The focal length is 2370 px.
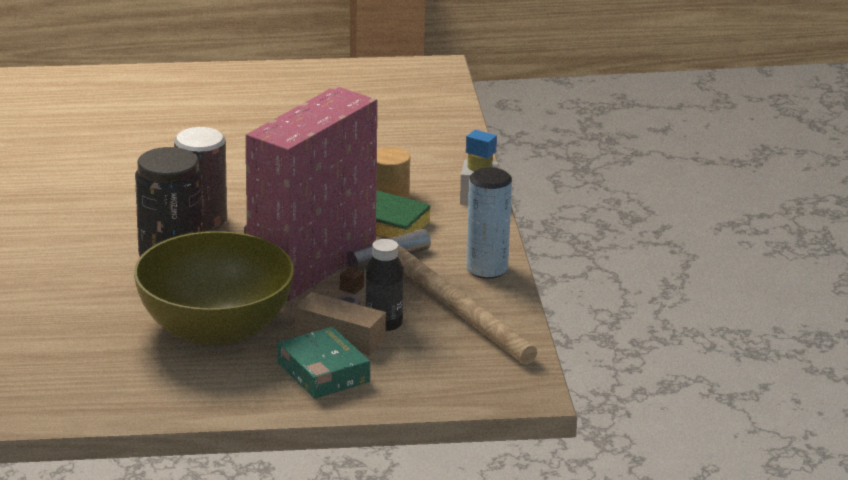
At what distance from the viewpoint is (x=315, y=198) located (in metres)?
2.889

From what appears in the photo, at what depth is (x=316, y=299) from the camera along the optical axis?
2.840 m

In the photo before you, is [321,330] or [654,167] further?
[654,167]

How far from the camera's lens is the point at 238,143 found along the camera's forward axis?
3.290 meters

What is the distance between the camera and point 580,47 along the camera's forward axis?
225.85 inches

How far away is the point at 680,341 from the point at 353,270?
1.852 meters

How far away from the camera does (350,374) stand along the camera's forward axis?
2.730 m

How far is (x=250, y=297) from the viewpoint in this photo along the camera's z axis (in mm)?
2887

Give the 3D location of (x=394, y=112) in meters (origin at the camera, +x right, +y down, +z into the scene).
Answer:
(-0.042, -0.182, 3.387)

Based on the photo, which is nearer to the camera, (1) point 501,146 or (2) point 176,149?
(2) point 176,149

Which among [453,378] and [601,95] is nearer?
[453,378]

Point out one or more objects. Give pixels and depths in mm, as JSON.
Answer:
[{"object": "can", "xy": [488, 222], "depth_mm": 2928}, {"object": "hammer", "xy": [448, 293], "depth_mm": 2891}]

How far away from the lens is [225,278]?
290.3 centimetres

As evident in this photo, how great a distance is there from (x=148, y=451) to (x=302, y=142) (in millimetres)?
427

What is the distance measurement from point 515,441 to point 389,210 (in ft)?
4.489

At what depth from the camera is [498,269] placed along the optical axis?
2.964 metres

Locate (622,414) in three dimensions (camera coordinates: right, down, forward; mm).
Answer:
(372, 327, 4447)

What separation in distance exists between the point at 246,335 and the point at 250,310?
4.9 centimetres
